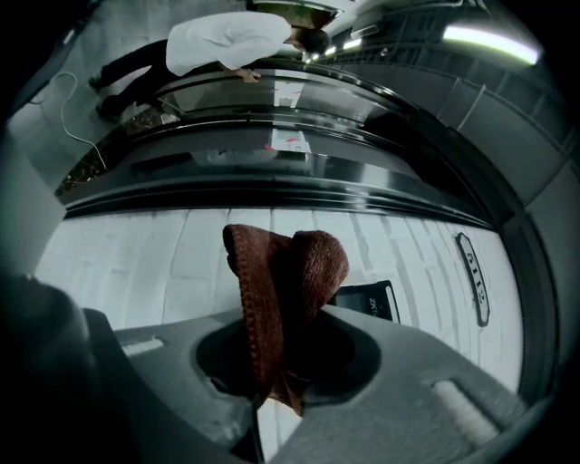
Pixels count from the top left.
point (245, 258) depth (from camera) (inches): 2.8
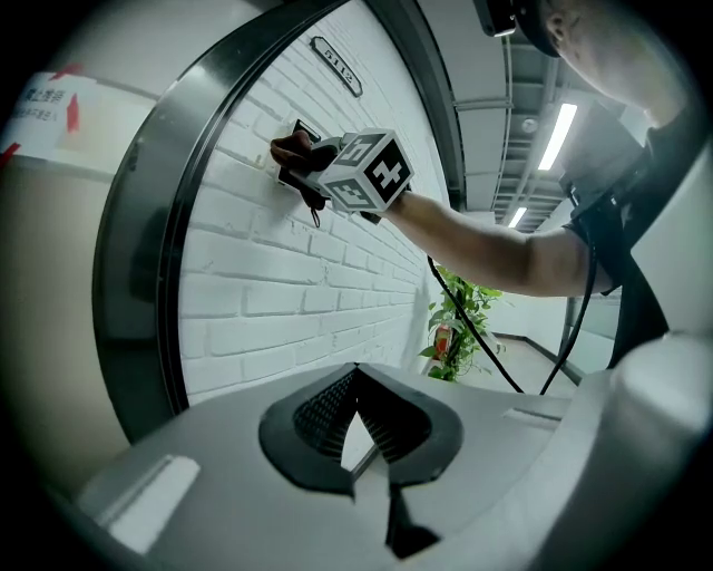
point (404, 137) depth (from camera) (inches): 31.7
